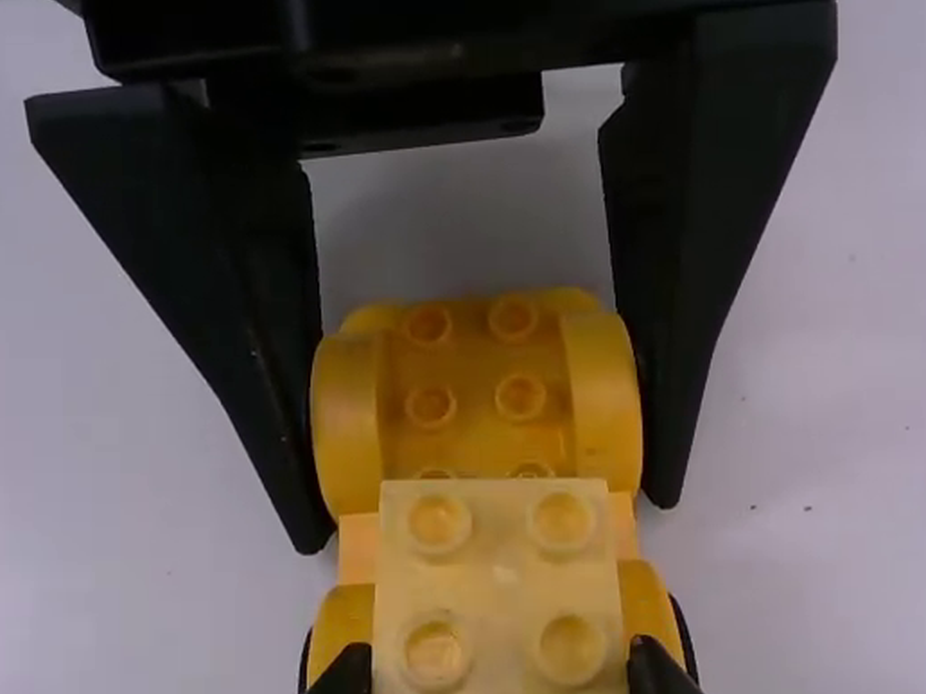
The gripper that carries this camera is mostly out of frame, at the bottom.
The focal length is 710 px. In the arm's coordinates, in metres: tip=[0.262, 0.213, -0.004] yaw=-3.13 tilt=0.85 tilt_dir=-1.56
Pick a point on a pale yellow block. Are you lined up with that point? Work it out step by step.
Pale yellow block: at (503, 587)
Where the gripper would land if it went straight down: (500, 682)
Offset right in the image ≈ 0.000 m
Offset up in the image ≈ 0.012 m
Image right, in the arm's axes = (cos(yaw), sin(yaw)) = (cos(-3.13), sin(-3.13)) = (-1.000, -0.012)
Image up, in the arm's axes = (-sin(yaw), cos(yaw)) = (0.012, -1.000)
Move = offset right × image right + offset up × image up = 0.000 × (-1.000, -0.012) + 0.012 × (0.012, -1.000) = (0.000, -0.012) m
Goal = tip + move = (0.262, 0.213) + (0.000, -0.012) = (0.262, 0.201) m
Distance to move = √(0.000² + (-0.012)²) = 0.012 m
Lined up (within 0.02 m)? 0.012 < 0.02, so yes
